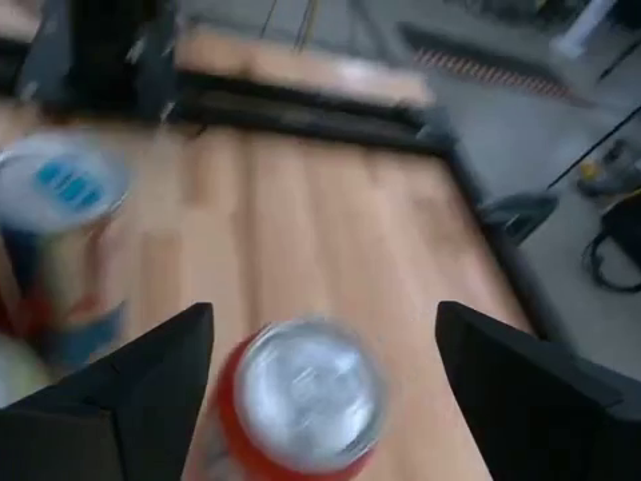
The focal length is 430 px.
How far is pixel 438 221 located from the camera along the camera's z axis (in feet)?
1.446

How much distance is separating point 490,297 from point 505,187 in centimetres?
197.6

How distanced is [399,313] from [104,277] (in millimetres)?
233

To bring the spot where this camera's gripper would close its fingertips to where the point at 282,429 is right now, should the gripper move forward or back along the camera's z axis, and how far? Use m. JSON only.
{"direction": "forward", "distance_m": 0.030}

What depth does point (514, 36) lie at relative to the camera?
12.448 feet

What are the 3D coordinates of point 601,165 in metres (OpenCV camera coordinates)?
(1.679, -0.451, 2.694)

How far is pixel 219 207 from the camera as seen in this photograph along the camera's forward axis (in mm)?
351

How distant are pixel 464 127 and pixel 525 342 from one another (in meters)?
2.575

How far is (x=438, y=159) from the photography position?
515 mm

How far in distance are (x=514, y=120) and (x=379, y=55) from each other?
920mm

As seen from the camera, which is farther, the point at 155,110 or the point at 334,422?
the point at 155,110

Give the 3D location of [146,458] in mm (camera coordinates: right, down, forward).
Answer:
(-28, 35, 67)

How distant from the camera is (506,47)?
355.9 cm

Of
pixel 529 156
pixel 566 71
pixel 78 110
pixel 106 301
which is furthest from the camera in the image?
pixel 566 71

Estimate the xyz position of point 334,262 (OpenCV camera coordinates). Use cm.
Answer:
(1.1, 1.8, 35.7)

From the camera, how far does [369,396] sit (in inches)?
6.26

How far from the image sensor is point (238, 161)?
394 mm

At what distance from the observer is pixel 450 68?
9.553ft

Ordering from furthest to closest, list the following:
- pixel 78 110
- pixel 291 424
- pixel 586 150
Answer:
pixel 586 150
pixel 78 110
pixel 291 424

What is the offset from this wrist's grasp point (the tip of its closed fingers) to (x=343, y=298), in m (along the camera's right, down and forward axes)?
(0.015, 0.026, 0.229)

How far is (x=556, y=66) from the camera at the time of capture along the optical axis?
364.4 cm

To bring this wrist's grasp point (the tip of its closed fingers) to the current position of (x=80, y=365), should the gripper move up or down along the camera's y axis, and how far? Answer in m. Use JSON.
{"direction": "down", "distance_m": 0.047}

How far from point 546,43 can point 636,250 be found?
272.8 centimetres

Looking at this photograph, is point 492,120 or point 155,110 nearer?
point 155,110

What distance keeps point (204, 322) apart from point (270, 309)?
0.713ft

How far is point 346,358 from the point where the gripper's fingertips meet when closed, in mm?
62

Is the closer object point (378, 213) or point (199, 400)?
point (199, 400)
